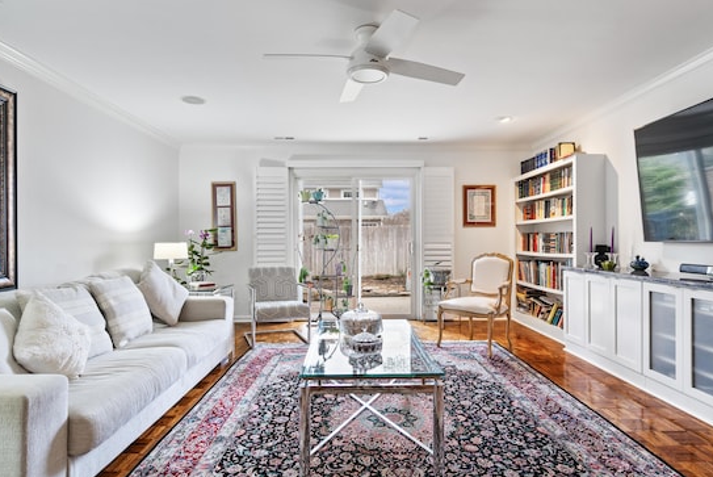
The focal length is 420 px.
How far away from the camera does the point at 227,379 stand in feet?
11.1

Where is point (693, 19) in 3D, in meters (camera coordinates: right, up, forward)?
(1.96, 1.27, 2.43)

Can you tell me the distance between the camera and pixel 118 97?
12.5 feet

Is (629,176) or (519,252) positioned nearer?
(629,176)

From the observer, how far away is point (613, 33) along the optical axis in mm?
2599

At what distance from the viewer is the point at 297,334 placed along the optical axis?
4487 mm

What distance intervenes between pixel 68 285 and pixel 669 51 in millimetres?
4382

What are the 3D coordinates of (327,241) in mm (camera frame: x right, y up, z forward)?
(-390, -34, 5767)

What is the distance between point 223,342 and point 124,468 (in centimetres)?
157

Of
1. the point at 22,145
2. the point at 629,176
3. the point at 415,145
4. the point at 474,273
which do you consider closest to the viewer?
the point at 22,145

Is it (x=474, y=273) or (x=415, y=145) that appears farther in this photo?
(x=415, y=145)

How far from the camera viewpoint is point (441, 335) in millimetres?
4603

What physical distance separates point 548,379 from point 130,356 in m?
2.99

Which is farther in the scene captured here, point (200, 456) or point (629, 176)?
point (629, 176)

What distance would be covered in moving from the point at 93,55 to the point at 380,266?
13.2 ft

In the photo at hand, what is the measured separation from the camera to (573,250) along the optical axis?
13.9 ft

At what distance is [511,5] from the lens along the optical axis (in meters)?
2.29

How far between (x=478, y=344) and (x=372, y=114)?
263 centimetres

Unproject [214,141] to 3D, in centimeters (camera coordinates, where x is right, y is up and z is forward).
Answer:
(-183, 126, 550)

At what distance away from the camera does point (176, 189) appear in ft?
18.4

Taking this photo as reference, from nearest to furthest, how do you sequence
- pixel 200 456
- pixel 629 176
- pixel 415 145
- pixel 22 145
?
pixel 200 456, pixel 22 145, pixel 629 176, pixel 415 145

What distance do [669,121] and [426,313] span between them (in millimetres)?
3542

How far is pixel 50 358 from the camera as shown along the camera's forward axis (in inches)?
83.3
